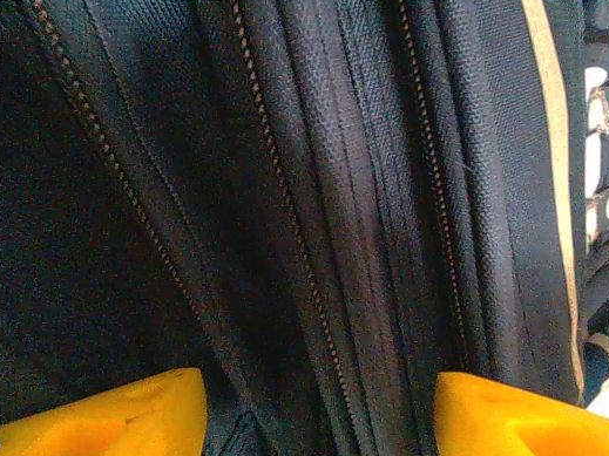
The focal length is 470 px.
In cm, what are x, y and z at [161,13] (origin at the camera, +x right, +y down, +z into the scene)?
(-2.3, -3.5, 7.5)

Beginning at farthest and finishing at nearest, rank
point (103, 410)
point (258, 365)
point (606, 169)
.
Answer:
point (606, 169), point (258, 365), point (103, 410)

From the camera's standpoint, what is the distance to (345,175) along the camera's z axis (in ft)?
0.262

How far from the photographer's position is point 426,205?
9.1cm

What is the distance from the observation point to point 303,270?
88mm

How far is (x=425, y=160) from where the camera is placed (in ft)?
0.288

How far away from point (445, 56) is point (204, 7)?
0.041 m

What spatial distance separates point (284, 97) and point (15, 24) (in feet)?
0.133

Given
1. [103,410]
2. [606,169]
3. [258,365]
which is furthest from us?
[606,169]

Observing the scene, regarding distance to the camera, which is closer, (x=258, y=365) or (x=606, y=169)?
(x=258, y=365)

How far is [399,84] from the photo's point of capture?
3.27 inches

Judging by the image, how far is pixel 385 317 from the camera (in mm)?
92

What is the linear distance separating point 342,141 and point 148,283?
0.050 m

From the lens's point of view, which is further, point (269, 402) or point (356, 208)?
point (269, 402)

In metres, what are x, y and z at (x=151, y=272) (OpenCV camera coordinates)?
(-0.031, 0.009, 0.095)

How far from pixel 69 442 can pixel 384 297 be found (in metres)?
0.058

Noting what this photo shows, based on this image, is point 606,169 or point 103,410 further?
point 606,169

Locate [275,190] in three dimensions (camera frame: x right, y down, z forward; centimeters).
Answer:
(-0.5, -0.7, 8.3)

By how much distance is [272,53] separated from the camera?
7.2cm

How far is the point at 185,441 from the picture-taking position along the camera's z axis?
82mm

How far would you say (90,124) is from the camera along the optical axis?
0.075 metres

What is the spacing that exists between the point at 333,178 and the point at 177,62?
3.3cm

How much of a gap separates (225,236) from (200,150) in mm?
18
